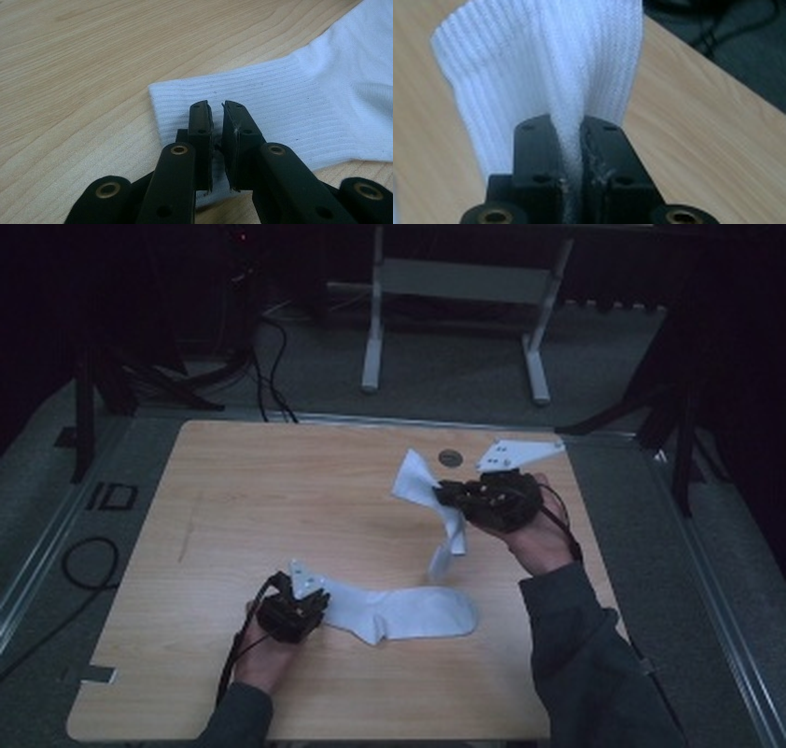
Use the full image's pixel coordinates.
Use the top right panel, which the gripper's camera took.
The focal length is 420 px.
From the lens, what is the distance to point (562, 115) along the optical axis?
0.326 ft

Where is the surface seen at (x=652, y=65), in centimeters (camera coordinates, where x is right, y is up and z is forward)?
(6.6, 5.0, 47.9)

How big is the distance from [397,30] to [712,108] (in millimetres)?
346

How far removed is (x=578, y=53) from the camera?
10.5 cm

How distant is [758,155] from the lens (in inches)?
16.29

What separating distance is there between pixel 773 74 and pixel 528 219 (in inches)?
63.04

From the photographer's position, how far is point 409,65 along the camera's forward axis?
0.41 meters

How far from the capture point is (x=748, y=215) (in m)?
0.36

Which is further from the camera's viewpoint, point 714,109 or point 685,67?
point 685,67

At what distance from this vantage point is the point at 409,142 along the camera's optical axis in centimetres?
35.0

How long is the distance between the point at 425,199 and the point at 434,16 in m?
0.25

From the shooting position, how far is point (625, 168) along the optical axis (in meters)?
0.08

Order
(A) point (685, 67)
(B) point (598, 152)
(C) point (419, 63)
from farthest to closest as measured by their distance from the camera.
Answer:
(A) point (685, 67) > (C) point (419, 63) > (B) point (598, 152)

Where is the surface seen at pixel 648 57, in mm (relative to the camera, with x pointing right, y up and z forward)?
(63, 60, 487)

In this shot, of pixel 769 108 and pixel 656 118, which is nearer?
pixel 656 118

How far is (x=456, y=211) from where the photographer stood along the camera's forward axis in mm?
316

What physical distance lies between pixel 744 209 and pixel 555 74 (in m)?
0.31
